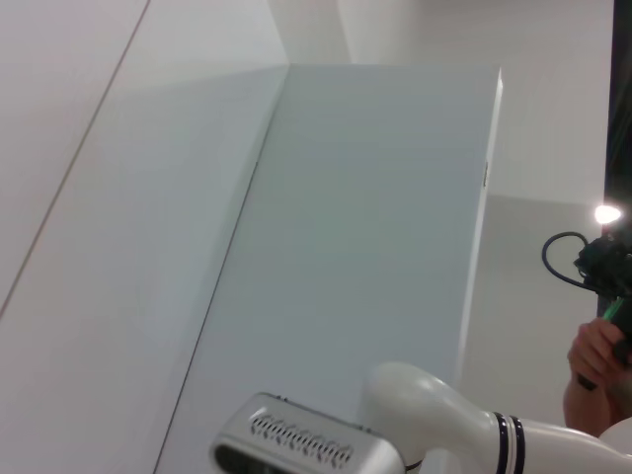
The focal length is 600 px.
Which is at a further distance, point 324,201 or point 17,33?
point 324,201

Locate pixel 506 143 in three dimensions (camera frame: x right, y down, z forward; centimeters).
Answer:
(82.5, -40.3, 254.1)

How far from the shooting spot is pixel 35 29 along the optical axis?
0.584m

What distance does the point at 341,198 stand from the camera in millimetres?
1026

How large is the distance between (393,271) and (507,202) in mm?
1852

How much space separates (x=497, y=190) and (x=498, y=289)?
1.414 feet

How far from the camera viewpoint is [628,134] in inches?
188.95

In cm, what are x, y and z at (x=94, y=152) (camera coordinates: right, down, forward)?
(-24.3, -9.8, 68.5)

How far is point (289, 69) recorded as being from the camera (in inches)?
48.71

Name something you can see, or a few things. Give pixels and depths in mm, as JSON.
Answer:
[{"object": "pale wall panel", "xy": [376, 248], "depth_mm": 954}]

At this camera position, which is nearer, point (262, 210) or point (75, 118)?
point (75, 118)

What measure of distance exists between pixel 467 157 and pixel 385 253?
220 mm

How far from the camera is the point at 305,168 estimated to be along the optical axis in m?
1.084

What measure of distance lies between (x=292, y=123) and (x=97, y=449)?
0.673 meters

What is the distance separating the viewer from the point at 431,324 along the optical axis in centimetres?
86.1

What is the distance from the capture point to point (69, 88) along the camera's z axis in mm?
638

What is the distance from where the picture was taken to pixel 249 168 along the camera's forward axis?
109.7 centimetres

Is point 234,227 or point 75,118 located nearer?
point 75,118
